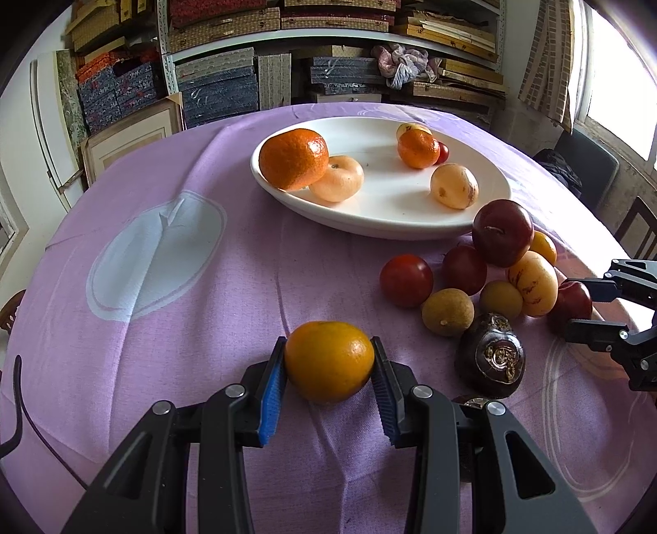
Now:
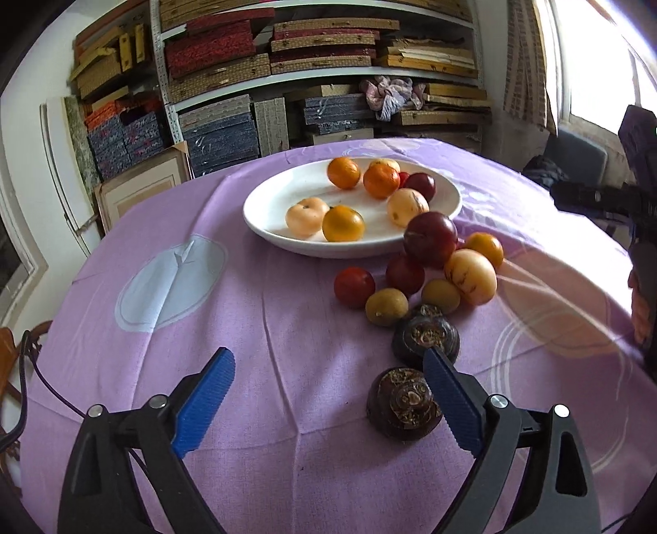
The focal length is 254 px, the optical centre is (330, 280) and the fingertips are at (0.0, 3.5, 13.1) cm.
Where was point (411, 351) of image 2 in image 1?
[484, 375]
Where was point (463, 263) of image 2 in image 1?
[534, 269]
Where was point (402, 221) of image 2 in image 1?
[450, 201]
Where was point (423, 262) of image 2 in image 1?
[491, 260]
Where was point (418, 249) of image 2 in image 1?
[493, 246]
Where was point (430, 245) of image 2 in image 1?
[507, 244]
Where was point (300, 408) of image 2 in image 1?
[346, 450]
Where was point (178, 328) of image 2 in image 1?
[161, 320]
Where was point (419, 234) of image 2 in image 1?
[499, 229]
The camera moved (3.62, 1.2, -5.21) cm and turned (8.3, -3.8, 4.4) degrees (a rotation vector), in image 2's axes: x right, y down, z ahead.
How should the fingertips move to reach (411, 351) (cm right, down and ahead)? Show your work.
In image 1: (484, 375)
Lens distortion: too large to triangulate
Estimated depth ~ 13.8 cm
Right of the camera ~ 4.7 cm
Down from the camera ~ 4.1 cm
Offset = (right, down, depth) - fingertips = (4.7, 4.1, 13.8) - (0.0, 3.5, 13.1) = (4.7, 0.6, 0.7) cm
Would closing now pinch that exact spot? maybe
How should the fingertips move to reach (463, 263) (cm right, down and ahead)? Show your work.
In image 1: (534, 269)
Lens distortion: too large to triangulate
Estimated depth ~ 15.9 cm
Right of the camera ~ 9.3 cm
Down from the camera ~ -1.2 cm
Offset = (right, down, depth) - fingertips = (9.3, -1.2, 15.9) - (0.0, 3.5, 13.1) = (9.3, -4.7, 2.8) cm
Would closing now pinch that exact spot? no
